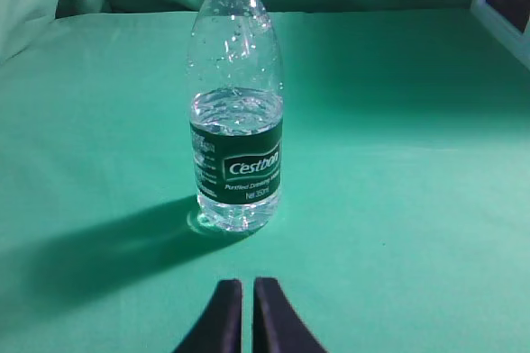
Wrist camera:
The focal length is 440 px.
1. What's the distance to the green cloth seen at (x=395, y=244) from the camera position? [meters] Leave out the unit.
0.306
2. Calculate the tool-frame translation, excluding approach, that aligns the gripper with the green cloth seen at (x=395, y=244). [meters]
right 0.102, down 0.068
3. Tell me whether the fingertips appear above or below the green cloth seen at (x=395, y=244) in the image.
Below.
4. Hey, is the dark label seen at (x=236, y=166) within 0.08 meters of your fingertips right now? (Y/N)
N.
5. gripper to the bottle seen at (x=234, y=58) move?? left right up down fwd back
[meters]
left 0.007, up 0.056, forward 0.161
